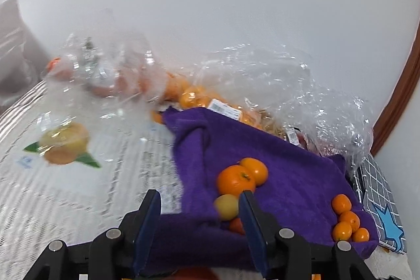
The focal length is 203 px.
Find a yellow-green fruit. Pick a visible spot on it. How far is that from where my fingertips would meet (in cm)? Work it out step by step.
Where the fingertips would meet: pixel (199, 195), depth ≈ 13.1 cm
Yellow-green fruit: pixel (227, 206), depth ≈ 18.3 cm
Ahead = object depth − fingertip depth = 18.3 − 13.1 = 5.2 cm
Right of the fingertips ≈ 2.6 cm
Down from the fingertips ≈ 2.5 cm
Total distance = √(ahead² + right² + down²) = √(5.2² + 2.6² + 2.5²) = 6.3 cm
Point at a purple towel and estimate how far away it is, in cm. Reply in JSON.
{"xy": [285, 165], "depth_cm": 34.1}
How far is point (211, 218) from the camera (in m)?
0.147
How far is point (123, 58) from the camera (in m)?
0.253
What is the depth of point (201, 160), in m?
0.206
